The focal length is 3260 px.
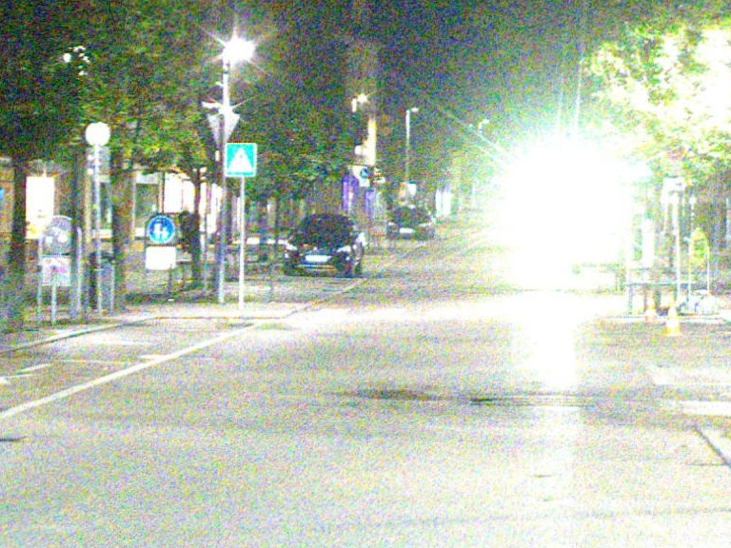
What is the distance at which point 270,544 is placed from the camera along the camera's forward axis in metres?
15.6

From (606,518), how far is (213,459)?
4458 mm

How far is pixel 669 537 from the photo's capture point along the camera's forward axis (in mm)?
16185

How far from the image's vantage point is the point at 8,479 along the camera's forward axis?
63.7ft

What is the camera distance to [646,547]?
51.2 feet

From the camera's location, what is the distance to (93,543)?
1554 centimetres

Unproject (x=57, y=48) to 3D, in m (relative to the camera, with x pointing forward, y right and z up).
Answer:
(45.84, -4.32, 3.13)

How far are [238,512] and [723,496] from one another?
307cm

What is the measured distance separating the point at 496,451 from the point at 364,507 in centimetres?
450

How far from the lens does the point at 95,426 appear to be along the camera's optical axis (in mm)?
24249

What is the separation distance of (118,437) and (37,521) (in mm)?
6541

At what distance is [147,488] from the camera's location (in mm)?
18631

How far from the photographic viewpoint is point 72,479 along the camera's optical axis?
1938 cm

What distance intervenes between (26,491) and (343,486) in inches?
71.4

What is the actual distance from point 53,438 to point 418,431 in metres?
2.80

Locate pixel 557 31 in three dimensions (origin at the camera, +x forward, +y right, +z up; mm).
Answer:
(73649, 4336, 5439)

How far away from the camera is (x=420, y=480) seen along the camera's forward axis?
63.4 ft

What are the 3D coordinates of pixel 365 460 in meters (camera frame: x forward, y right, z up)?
(20.94, -0.01, -1.19)
